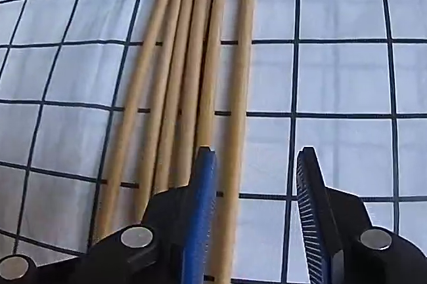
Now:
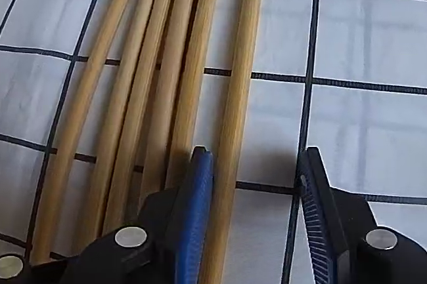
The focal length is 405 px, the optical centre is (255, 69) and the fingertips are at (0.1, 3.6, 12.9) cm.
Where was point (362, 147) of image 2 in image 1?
[335, 161]
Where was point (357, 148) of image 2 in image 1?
[331, 162]
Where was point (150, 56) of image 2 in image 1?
[172, 104]
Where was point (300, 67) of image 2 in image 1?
[286, 105]
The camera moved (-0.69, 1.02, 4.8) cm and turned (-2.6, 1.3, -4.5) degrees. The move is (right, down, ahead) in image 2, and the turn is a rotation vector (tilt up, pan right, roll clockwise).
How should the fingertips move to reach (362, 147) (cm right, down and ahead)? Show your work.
Match in image 1: (335, 161)
Lens distortion: small
With the camera's turn undone = (335, 161) rotated by (2.6, -1.3, 4.5) degrees = (318, 147)
Disparity in x = 318 − 362 = -44 px
Pixels from centre = 318 − 255 = 63 px
Depth = (focal length × move right − pixels from centre × move ahead) / disparity = (405 × (-0.69) − 63 × 4.8) / (-44) = (-279.45 − 302.4) / (-44) = -581.85 / (-44) = 13.2 cm
Right of the camera = (x − centre x) × depth / focal length = (362 − 255) × 13.2 / 405 = 3.5 cm
Down from the camera = (y − centre y) × depth / focal length = (147 − 69) × 13.2 / 405 = 2.5 cm
From the fingertips = (right, down, depth) − fingertips = (3.5, 2.5, 13.2) − (0.1, 3.6, 12.9) = (3.4, -1.1, 0.3) cm
Would the fingertips close on that exact spot? maybe
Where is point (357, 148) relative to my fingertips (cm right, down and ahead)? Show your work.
Match in image 1: (331, 162)
Lens distortion: small
With the camera's turn undone = (331, 162) rotated by (2.6, -1.3, 4.5) degrees = (314, 148)
Disparity in x = 314 − 357 = -43 px
Pixels from centre = 314 − 255 = 59 px
Depth = (focal length × move right − pixels from centre × move ahead) / disparity = (405 × (-0.69) − 59 × 4.8) / (-43) = (-279.45 − 283.2) / (-43) = -562.65 / (-43) = 13.1 cm
Right of the camera = (x − centre x) × depth / focal length = (357 − 255) × 13.1 / 405 = 3.3 cm
Down from the camera = (y − centre y) × depth / focal length = (148 − 69) × 13.1 / 405 = 2.6 cm
From the fingertips = (right, down, depth) − fingertips = (3.3, 2.6, 13.1) − (0.1, 3.6, 12.9) = (3.2, -1.0, 0.2) cm
Would the fingertips close on that exact spot? maybe
